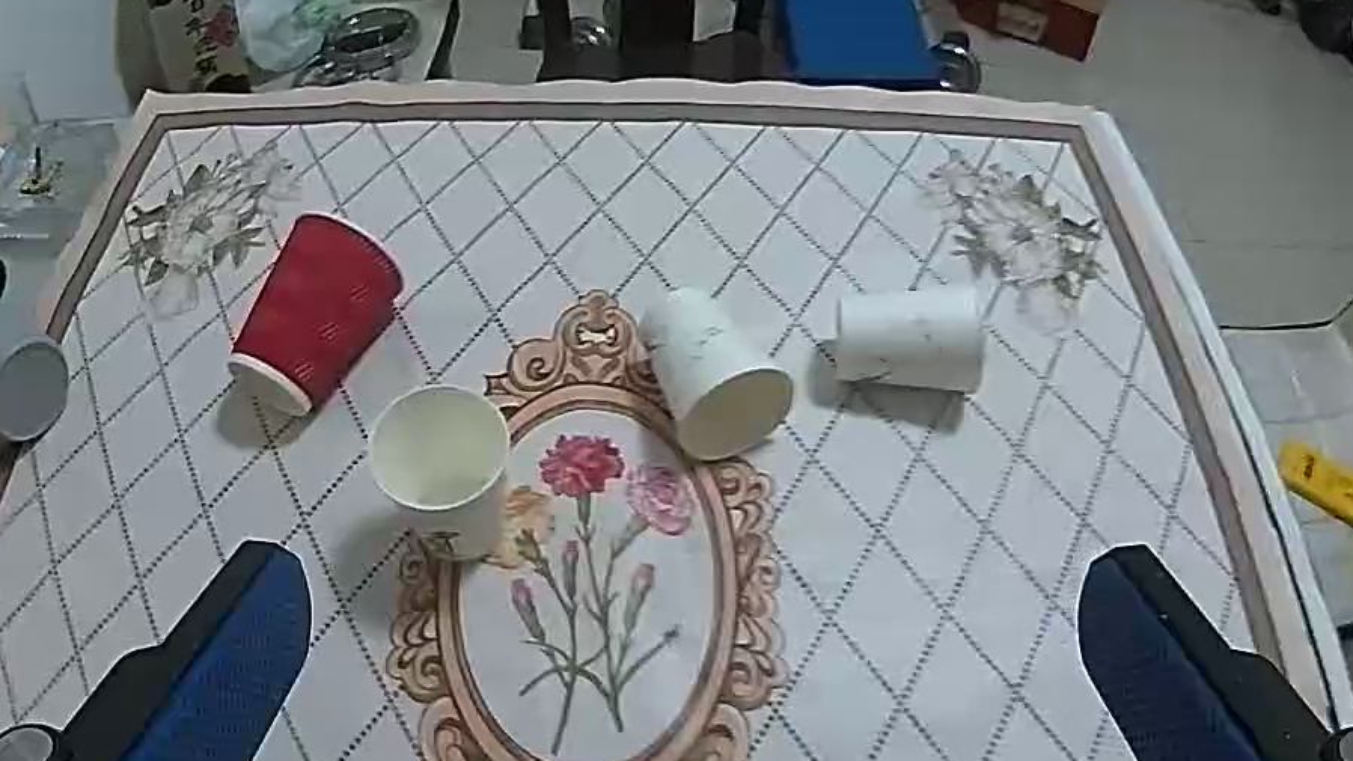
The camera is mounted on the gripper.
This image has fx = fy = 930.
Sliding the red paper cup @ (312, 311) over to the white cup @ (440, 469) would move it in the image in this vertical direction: down.
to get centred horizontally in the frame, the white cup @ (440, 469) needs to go right.
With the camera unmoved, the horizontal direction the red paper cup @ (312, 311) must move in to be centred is right.
